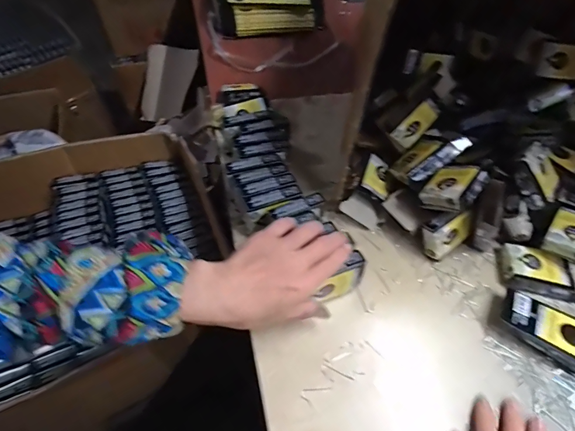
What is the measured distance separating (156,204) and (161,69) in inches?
25.97

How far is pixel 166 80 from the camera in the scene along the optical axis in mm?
1120

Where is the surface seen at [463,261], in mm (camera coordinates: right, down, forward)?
(219, 57, 432)

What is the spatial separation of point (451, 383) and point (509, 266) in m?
0.161

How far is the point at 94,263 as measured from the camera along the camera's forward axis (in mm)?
280

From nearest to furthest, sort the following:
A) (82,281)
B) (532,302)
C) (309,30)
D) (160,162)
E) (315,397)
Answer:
1. (82,281)
2. (315,397)
3. (532,302)
4. (160,162)
5. (309,30)

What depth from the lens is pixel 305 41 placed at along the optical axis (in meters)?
0.773

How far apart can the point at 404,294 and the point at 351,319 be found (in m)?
0.074

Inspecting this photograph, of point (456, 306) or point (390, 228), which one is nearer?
point (456, 306)

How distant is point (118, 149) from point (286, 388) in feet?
1.706

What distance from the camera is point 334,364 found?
35.8cm

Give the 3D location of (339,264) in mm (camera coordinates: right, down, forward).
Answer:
(53, 49, 352)

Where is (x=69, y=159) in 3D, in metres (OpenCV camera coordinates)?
(-0.385, -0.099, 0.622)

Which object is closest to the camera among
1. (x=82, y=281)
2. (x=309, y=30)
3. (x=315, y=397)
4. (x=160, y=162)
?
(x=82, y=281)

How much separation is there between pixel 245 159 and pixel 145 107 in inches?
34.88

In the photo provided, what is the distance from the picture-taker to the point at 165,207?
0.614 meters

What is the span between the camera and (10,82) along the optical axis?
4.084 feet

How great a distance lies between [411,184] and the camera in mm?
447

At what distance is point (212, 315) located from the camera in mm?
294

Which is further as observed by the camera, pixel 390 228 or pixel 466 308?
pixel 390 228

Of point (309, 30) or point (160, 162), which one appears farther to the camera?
point (309, 30)

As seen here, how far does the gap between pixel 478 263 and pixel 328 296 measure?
0.201m

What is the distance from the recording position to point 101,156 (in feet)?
2.103
